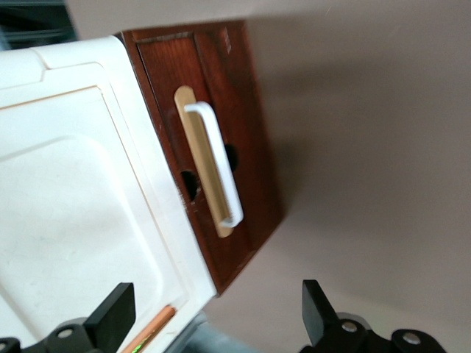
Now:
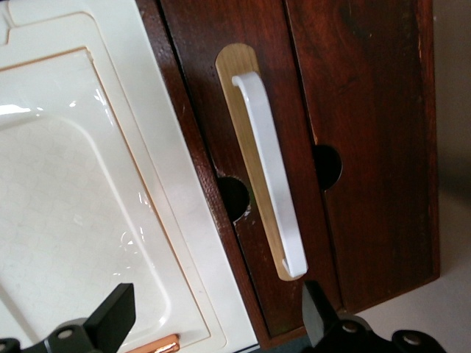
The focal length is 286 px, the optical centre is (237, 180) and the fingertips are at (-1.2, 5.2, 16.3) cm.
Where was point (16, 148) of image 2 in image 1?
[42, 166]
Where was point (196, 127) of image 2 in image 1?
[167, 139]
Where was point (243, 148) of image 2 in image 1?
[193, 150]
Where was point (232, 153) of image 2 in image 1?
[187, 154]
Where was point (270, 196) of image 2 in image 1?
[219, 173]
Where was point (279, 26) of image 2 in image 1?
[200, 78]
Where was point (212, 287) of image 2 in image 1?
[186, 255]
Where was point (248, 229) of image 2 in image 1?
[200, 205]
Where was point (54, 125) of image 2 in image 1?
[72, 144]
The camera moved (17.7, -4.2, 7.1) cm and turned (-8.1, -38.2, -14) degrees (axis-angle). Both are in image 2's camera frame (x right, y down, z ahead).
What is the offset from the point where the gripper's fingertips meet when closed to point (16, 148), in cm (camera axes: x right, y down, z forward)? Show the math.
Same point in image 1: (42, 166)
Lens distortion: small
Without the rotation = (42, 166) rotated by (8.1, 38.2, 14) degrees = (266, 111)
Parallax in x = 266 - 16 = 250 px
Pixels from centre = 266 - 237 = 29 px
Depth = (focal length * move right - pixels from centre * move ahead) / parallax = (286 * 17.7 - 29 * 7.1) / 250 = (5062.2 - 205.9) / 250 = 4856.3 / 250 = 19.4 cm
Right of the camera = (x - centre x) * depth / focal length = (16 - 237) * 19.4 / 286 = -15.0 cm
Down from the camera = (y - centre y) * depth / focal length = (148 - 180) * 19.4 / 286 = -2.2 cm
From the fingertips = (right, down, depth) - fingertips = (-15.0, -2.2, 19.4) - (-1.2, 5.2, 16.3) = (-13.8, -7.4, 3.1) cm
Would the fingertips close on that exact spot? no
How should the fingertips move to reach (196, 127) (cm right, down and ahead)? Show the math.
Same point in image 1: (167, 139)
Lens distortion: small
Without the rotation = (167, 139) rotated by (8.1, 38.2, 14) degrees = (386, 98)
Parallax in x = 386 - 196 = 190 px
Pixels from centre = 386 - 237 = 149 px
Depth = (focal length * move right - pixels from centre * move ahead) / parallax = (286 * 17.7 - 149 * 7.1) / 190 = (5062.2 - 1057.9) / 190 = 4004.3 / 190 = 21.1 cm
Right of the camera = (x - centre x) * depth / focal length = (196 - 237) * 21.1 / 286 = -3.0 cm
Down from the camera = (y - centre y) * depth / focal length = (127 - 180) * 21.1 / 286 = -3.9 cm
From the fingertips = (right, down, depth) - fingertips = (-3.0, -3.9, 21.1) - (-1.2, 5.2, 16.3) = (-1.8, -9.1, 4.8) cm
Would the fingertips close on that exact spot? no
